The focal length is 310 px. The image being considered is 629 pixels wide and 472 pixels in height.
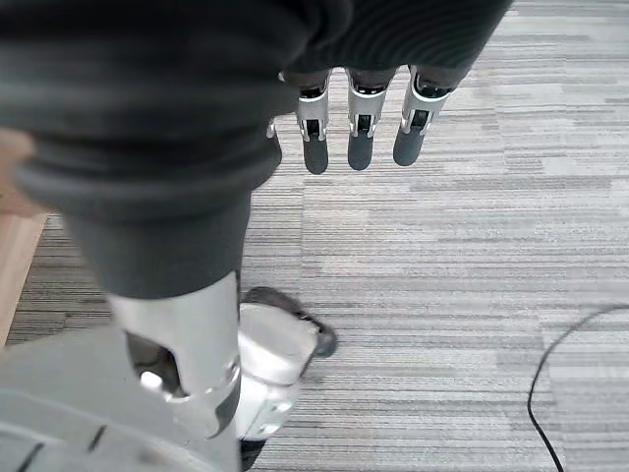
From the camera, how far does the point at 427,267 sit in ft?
1.858

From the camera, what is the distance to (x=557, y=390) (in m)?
0.501

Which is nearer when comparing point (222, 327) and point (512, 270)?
point (222, 327)

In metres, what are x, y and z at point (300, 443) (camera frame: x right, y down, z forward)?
(0.001, 0.311, 0.503)

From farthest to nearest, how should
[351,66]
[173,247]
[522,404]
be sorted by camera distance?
[522,404] → [351,66] → [173,247]

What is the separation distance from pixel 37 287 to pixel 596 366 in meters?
0.996

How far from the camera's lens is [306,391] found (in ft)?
1.721

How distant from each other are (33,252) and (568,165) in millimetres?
1075

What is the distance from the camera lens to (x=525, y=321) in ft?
1.747

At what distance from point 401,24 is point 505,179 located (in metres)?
0.675

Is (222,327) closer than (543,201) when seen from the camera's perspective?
Yes

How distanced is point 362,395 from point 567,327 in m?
0.366

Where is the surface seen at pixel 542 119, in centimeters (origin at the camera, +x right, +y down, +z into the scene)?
(51.0, -27.7, 65.4)

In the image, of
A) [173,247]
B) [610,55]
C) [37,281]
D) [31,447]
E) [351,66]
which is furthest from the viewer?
[610,55]

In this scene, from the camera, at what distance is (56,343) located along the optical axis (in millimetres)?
219

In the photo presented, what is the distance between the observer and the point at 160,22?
41 millimetres

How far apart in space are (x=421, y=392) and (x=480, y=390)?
95 millimetres

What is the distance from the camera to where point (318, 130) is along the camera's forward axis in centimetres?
16.8

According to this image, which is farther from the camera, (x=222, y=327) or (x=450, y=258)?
(x=450, y=258)

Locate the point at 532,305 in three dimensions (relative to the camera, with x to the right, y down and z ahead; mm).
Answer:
(402, 94, 539)

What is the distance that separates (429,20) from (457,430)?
1.935 ft

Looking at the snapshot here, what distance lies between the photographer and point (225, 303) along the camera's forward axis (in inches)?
2.94

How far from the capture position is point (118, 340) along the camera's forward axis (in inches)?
9.43
